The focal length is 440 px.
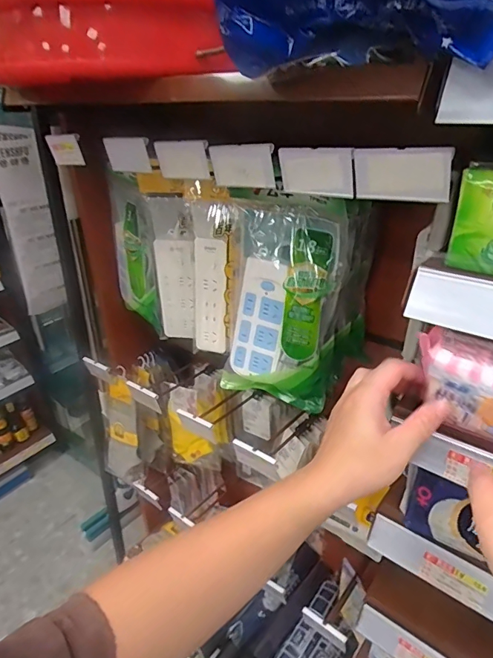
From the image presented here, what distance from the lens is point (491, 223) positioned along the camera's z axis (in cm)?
32.3

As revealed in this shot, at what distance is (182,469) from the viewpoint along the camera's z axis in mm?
1095

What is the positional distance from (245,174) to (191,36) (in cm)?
31.0

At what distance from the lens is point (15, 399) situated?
247.2cm

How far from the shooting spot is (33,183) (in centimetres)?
77.7

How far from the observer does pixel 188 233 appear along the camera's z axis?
723 mm

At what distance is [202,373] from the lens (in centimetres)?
98.3

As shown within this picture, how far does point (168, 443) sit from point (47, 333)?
174.5 cm

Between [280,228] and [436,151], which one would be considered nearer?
[436,151]

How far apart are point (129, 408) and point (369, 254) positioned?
2.026 ft

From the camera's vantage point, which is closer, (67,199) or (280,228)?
(280,228)

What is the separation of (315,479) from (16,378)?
2.561 metres

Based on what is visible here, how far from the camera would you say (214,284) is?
2.180 feet

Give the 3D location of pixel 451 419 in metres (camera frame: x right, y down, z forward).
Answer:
(0.185, 0.082, 0.395)

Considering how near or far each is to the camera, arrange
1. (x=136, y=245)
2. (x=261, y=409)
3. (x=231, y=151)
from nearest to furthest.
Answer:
(x=231, y=151) < (x=136, y=245) < (x=261, y=409)

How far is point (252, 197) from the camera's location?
0.584 m

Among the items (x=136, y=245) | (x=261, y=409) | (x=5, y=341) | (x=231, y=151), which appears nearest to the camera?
(x=231, y=151)

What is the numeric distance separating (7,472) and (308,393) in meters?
2.448

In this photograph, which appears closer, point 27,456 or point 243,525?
point 243,525

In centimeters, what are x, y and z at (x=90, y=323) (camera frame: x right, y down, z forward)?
(-36.6, -1.3, 102.6)

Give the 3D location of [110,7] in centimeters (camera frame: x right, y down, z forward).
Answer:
(-15.0, -35.5, 48.2)

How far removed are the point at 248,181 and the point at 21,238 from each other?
57.6 cm

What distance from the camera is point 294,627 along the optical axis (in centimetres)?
98.6
